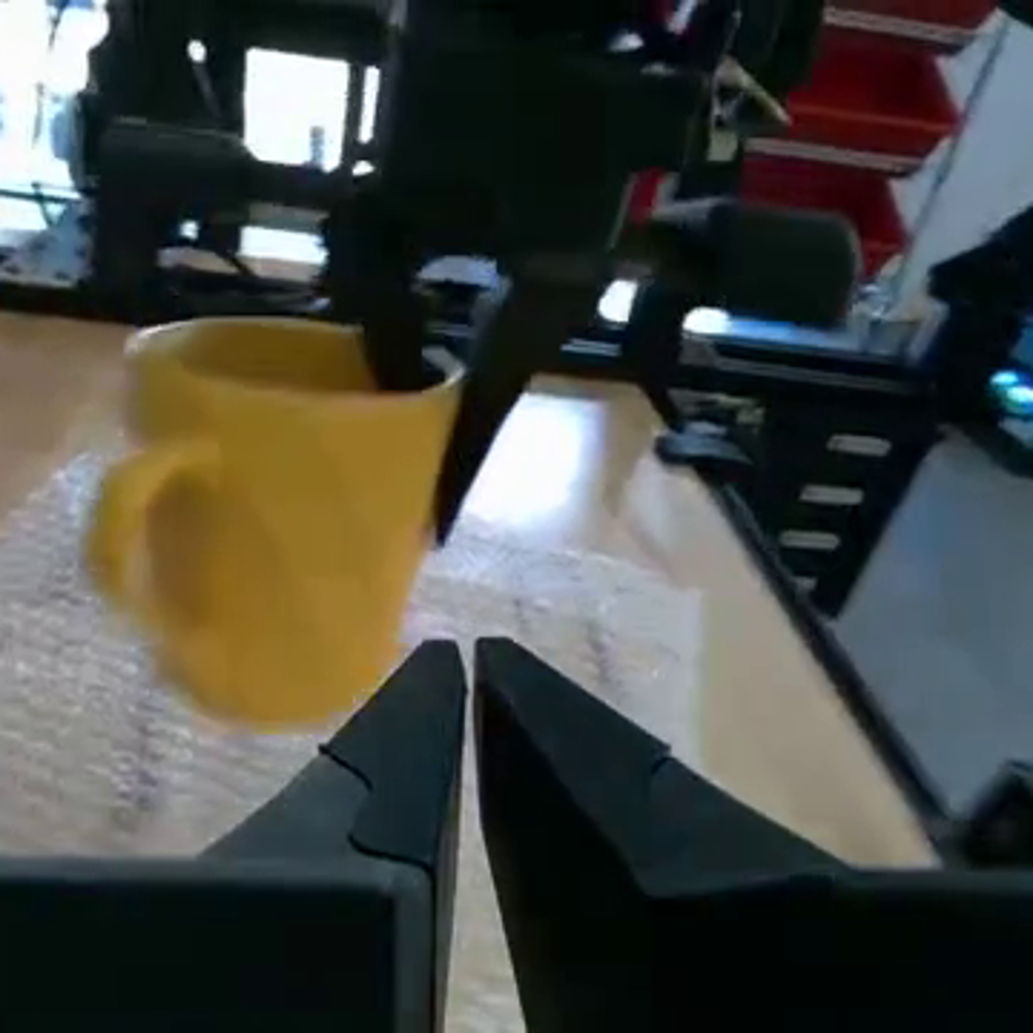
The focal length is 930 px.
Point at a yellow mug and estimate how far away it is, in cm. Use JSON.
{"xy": [256, 543], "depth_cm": 23.6}
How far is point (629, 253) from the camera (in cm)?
23.9
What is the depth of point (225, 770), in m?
0.32
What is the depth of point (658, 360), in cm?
66.8
